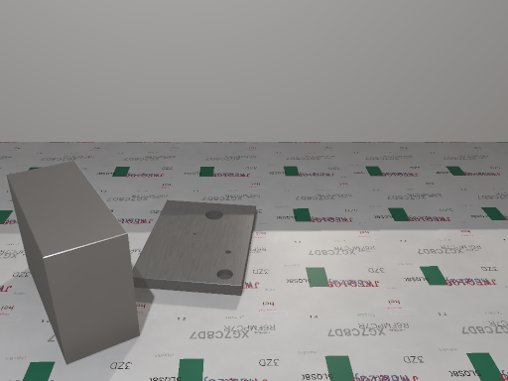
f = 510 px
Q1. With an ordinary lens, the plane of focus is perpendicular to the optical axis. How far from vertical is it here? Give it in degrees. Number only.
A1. 29

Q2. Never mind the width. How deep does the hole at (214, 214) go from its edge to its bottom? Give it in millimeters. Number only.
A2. 15

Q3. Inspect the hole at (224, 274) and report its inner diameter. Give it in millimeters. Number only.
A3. 22

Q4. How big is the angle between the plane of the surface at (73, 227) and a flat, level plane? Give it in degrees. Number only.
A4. 0

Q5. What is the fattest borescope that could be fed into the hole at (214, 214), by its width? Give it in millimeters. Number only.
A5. 28

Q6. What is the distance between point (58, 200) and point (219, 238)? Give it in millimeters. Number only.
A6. 252

